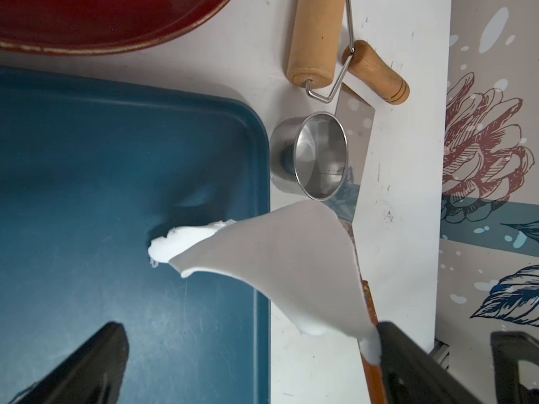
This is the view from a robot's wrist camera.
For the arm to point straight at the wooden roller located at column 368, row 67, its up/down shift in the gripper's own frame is 6.3 centimeters up.
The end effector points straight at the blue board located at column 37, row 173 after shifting 10.9 centimeters to the left and 3.1 centimeters up.
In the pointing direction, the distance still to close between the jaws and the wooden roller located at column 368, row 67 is 22.0 centimeters.
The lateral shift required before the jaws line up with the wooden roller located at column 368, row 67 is 11.6 centimeters to the right.
